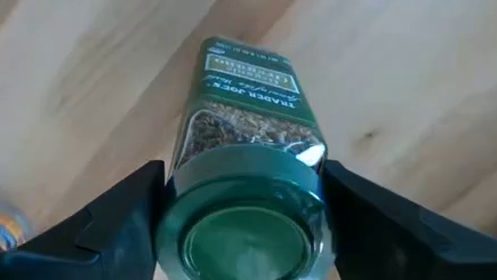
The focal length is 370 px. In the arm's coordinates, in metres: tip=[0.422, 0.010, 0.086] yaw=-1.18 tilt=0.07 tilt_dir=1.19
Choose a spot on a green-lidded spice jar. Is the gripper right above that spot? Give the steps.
Green-lidded spice jar: at (243, 234)
Spot straight below the gripper: (242, 175)
Offset right in the picture ≈ -0.001 m
Offset up in the picture ≈ -0.002 m
Picture right, in the arm's axes = (cos(yaw), sin(yaw)) = (cos(-1.18), sin(-1.18)) = (0.381, -0.925)
Picture up, in the arm's axes = (-sin(yaw), cos(yaw)) = (0.925, 0.381)
Move = offset right · picture right + offset up · picture up = -0.001 · (0.381, -0.925) + (-0.002) · (0.925, 0.381) = (-0.002, 0.000) m
New position = tip + move = (0.422, 0.010) + (-0.002, 0.000) = (0.420, 0.010) m
Length of the move = √((-0.002)² + 0.000²) = 0.002 m
Lined up (within 0.02 m)? 0.002 < 0.02, so yes
